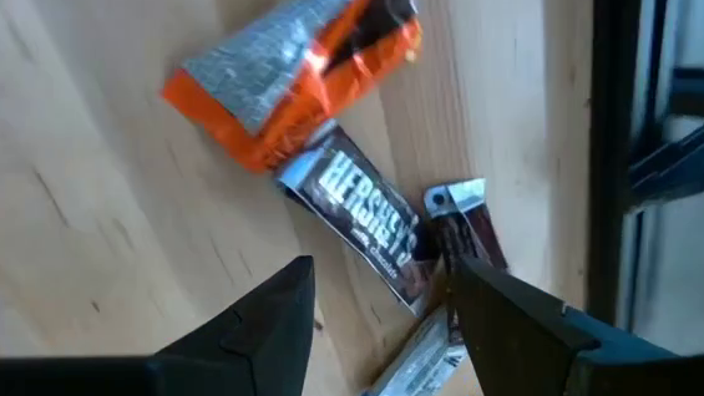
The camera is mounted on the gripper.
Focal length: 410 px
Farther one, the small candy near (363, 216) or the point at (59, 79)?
The small candy near (363, 216).
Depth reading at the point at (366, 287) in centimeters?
17.1 centimeters.
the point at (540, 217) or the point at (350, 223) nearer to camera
The point at (350, 223).
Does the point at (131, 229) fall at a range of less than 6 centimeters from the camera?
No.
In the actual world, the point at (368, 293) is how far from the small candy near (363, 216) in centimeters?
4.7 centimeters.
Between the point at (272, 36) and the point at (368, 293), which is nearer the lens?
The point at (272, 36).
